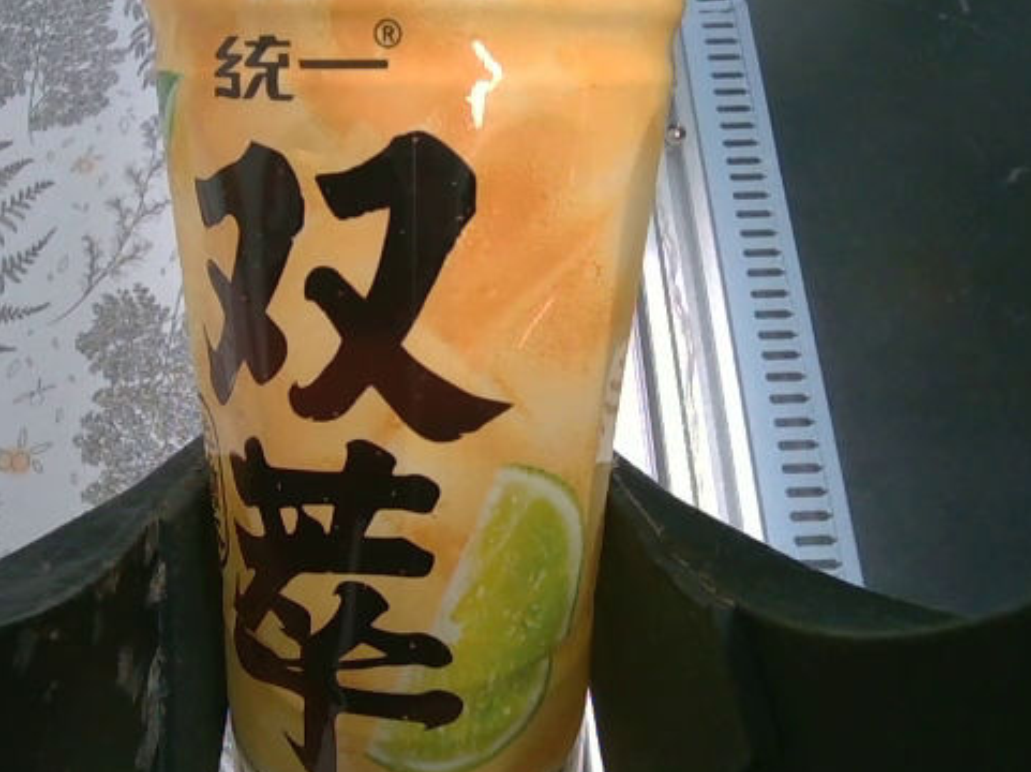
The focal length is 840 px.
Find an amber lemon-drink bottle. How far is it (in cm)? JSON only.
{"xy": [414, 16], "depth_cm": 7.0}
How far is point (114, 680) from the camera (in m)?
0.079
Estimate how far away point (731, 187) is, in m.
0.441
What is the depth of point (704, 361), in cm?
40.9
